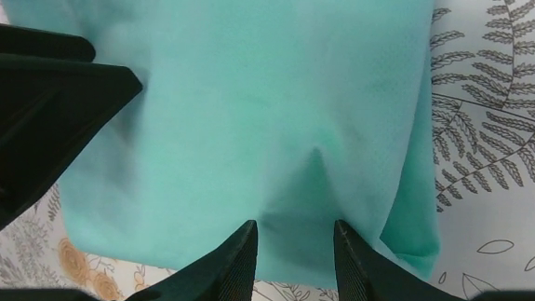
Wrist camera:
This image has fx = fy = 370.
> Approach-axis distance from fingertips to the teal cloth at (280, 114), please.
about 1.6 in
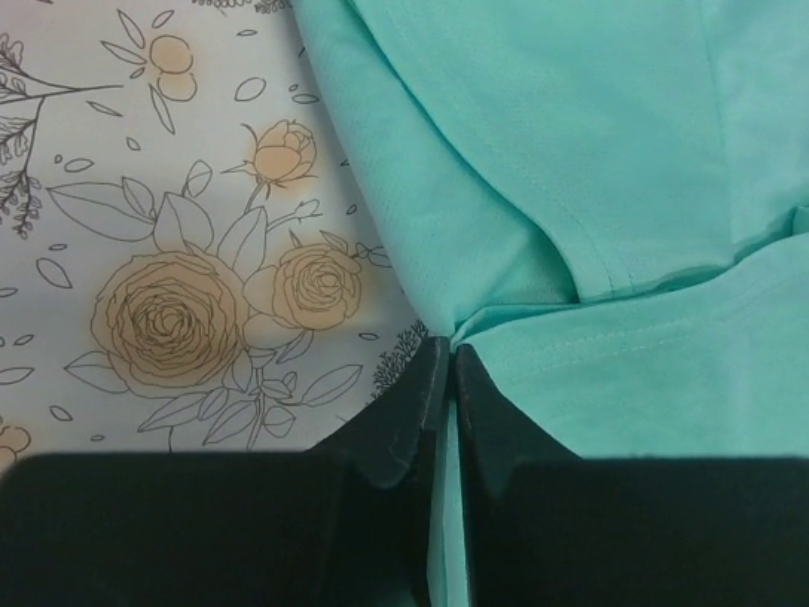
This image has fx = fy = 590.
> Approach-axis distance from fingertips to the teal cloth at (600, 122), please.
about 3.2 in
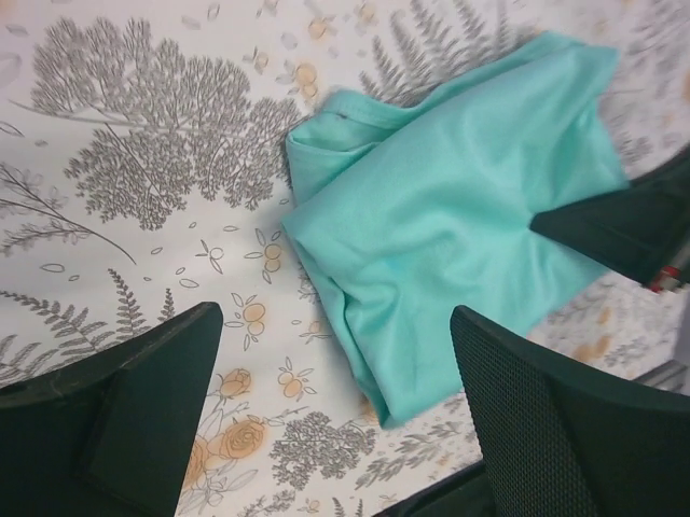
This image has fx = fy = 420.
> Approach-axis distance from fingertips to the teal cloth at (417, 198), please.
about 3.6 in
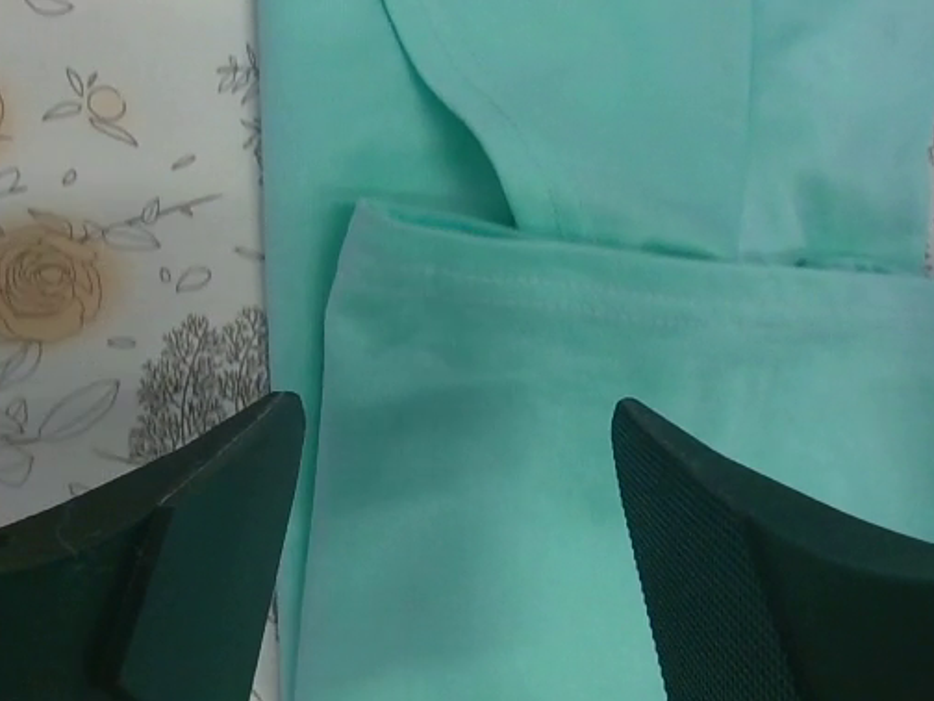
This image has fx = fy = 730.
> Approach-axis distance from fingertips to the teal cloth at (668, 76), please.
about 4.1 in
